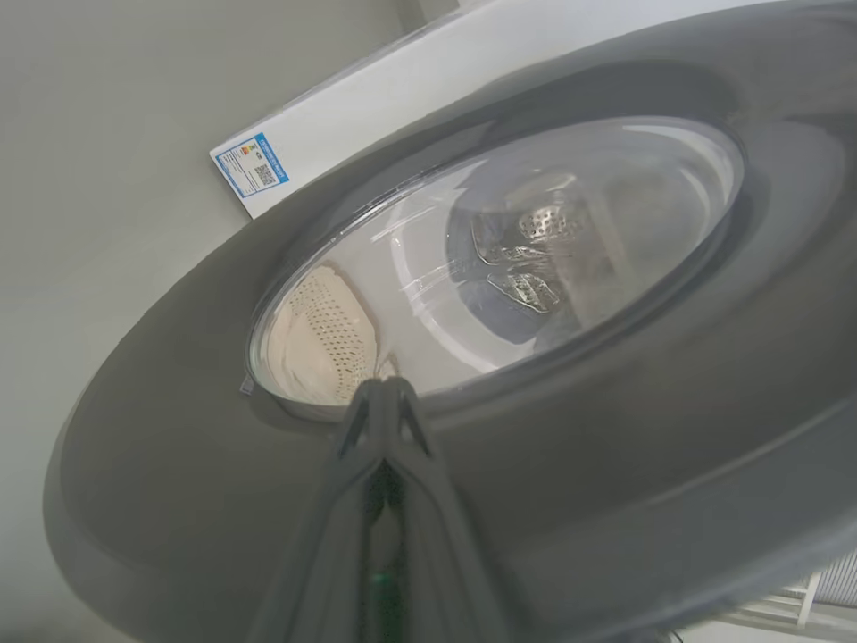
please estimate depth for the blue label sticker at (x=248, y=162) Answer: Roughly 62.5 centimetres.
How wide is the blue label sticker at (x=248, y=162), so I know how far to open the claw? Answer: Best guess: 7.0 centimetres.
